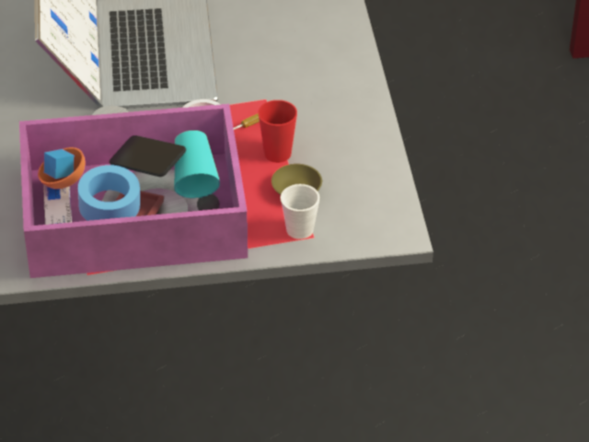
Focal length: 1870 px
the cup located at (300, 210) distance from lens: 342 cm
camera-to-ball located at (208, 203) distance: 347 cm
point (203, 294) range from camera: 467 cm
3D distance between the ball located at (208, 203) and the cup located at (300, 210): 18 cm
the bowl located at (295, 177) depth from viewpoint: 360 cm
